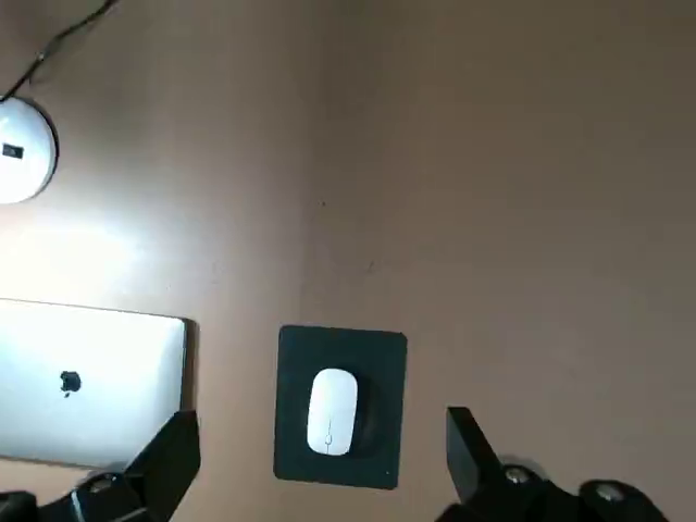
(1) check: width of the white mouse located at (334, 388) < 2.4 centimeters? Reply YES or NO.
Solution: NO
